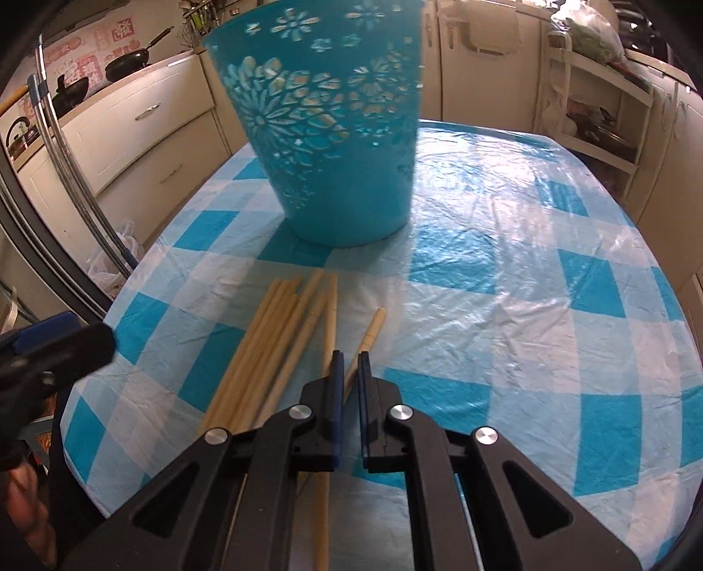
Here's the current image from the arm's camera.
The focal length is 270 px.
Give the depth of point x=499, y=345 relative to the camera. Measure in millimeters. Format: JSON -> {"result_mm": 127}
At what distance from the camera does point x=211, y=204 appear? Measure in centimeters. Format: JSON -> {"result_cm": 25.7}
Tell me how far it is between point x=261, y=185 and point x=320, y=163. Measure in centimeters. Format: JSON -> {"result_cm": 16.1}
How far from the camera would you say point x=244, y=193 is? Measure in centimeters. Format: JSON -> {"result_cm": 25.8}
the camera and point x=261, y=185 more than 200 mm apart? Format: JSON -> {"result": true}
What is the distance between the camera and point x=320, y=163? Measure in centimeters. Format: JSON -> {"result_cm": 12.9}
